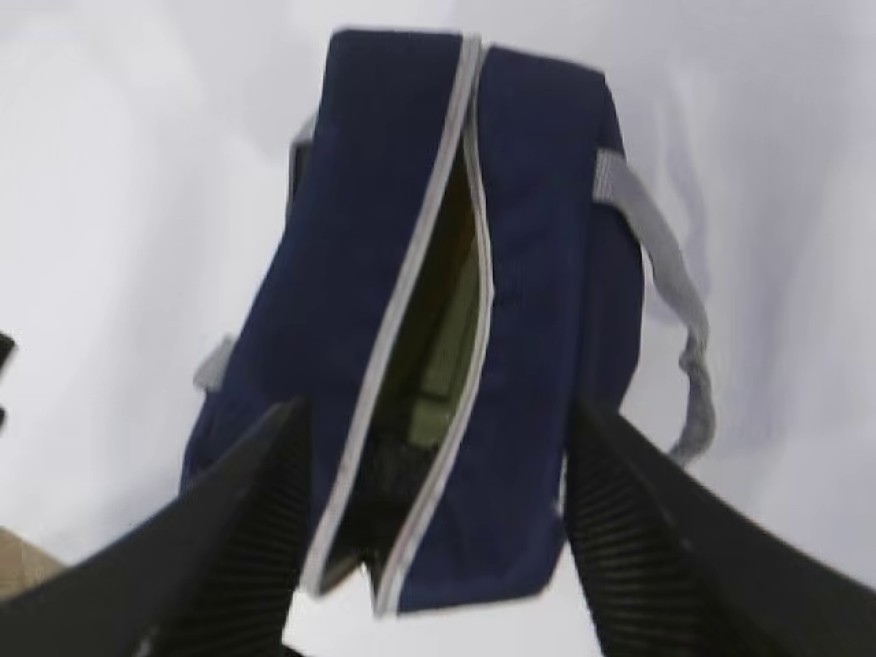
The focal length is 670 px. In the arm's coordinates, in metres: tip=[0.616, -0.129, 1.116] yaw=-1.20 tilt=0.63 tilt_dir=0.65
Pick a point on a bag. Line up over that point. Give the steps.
Bag: at (393, 256)
Spot straight below the gripper: (495, 433)
Offset right in the picture ≈ -0.029 m
Offset up in the picture ≈ 0.057 m
Picture right, in the arm's axes = (cos(yaw), sin(yaw)) = (cos(-1.20), sin(-1.20)) = (0.362, -0.932)
Picture up, in the arm's axes = (-sin(yaw), cos(yaw)) = (0.932, 0.362)
Move = offset right * picture right + offset up * picture up = -0.029 * (0.362, -0.932) + 0.057 * (0.932, 0.362) = (0.043, 0.048) m
Target = tip + move = (0.616, -0.129) + (0.043, 0.048) = (0.659, -0.081) m
Length of the move = sqrt(0.043^2 + 0.048^2) = 0.064 m
Lined up to begin with (within 0.02 m)? 0.064 >= 0.02, so no
